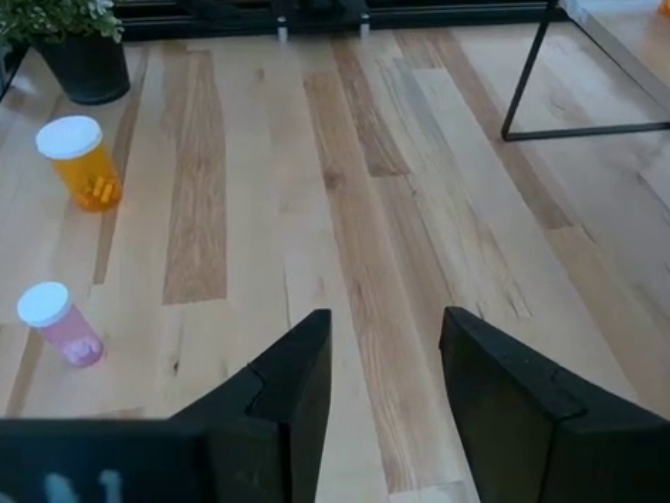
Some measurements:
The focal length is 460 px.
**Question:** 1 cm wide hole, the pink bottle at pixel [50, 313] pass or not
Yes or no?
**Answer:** no

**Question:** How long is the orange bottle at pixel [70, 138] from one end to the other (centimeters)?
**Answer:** About 8 cm, I think.

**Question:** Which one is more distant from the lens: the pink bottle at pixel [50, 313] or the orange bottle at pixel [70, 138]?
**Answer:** The orange bottle is the more distant one.

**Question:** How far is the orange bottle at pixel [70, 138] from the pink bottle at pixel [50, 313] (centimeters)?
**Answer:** Estimated: 15 cm.

